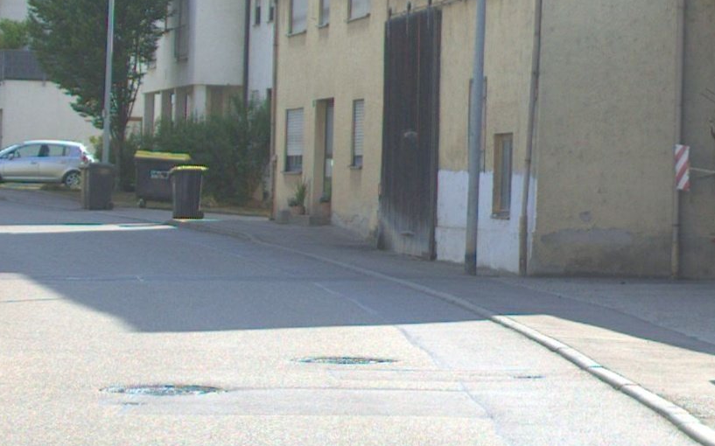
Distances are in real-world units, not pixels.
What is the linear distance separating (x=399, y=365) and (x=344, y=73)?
113 ft

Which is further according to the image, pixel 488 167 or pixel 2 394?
pixel 488 167

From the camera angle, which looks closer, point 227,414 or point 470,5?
point 227,414

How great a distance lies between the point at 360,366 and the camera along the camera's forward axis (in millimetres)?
22317

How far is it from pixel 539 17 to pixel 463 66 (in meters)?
4.36

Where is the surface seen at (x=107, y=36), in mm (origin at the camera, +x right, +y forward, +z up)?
(-6427, 77447, 4758)

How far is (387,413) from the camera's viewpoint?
18.1 meters

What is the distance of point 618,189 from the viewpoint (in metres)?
40.3

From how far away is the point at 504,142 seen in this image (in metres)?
40.3

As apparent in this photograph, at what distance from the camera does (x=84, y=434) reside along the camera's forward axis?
1671 cm

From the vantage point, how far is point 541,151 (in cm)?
4136

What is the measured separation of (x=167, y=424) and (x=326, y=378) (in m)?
3.95

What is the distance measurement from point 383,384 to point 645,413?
112 inches

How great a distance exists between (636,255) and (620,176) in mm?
1093

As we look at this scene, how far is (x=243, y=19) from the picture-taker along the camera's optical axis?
255 feet

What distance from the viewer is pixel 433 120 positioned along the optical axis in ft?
157

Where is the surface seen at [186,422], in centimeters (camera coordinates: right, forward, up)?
(-98, 1726, -114)

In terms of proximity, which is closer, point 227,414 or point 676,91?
point 227,414

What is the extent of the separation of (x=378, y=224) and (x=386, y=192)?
2.48ft

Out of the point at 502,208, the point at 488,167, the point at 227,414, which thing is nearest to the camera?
the point at 227,414

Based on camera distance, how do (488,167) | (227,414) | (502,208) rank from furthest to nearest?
(488,167), (502,208), (227,414)

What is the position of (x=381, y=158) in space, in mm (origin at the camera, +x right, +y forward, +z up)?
(412, 53018, 1131)

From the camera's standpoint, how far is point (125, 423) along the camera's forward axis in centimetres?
1716
